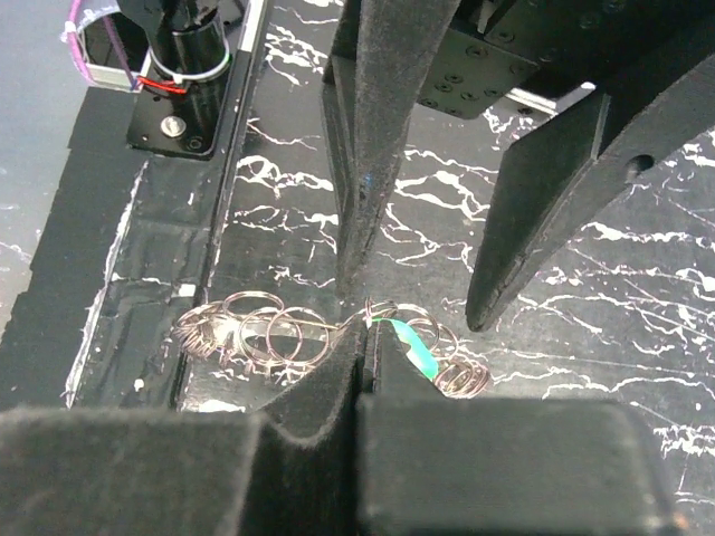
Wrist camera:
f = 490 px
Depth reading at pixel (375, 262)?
0.401 m
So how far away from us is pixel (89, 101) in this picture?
0.427 m
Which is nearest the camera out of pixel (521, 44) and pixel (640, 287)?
pixel (521, 44)
